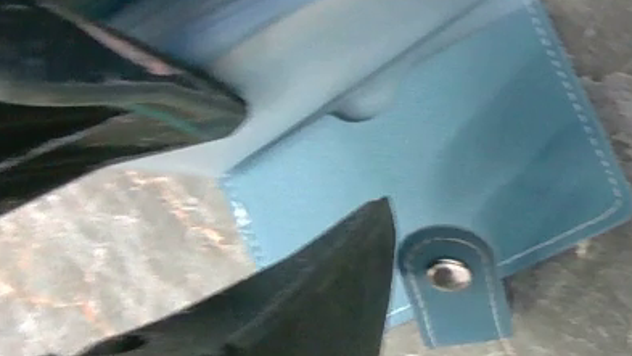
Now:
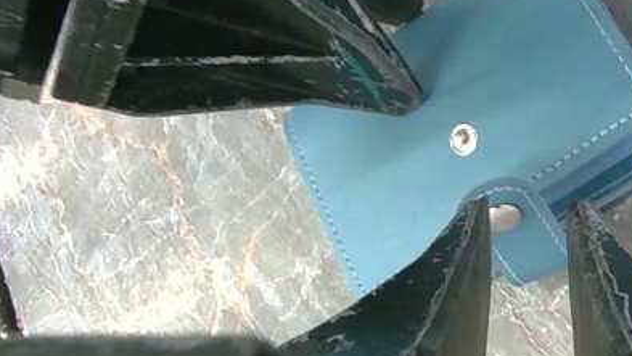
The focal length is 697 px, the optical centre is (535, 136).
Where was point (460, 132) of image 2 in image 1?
moved
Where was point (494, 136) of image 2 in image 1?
moved
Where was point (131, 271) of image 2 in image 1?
out of view
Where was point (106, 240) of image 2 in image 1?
out of view
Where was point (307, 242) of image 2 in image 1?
out of view
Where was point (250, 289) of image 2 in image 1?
out of view
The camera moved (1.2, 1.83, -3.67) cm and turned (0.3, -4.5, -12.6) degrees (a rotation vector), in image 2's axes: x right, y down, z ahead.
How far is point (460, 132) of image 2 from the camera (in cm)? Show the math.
In image 1: it moved, so can't triangulate
Estimated depth ≈ 19.6 cm
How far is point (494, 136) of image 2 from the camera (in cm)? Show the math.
In image 1: it moved, so can't triangulate
Estimated depth ≈ 19.2 cm
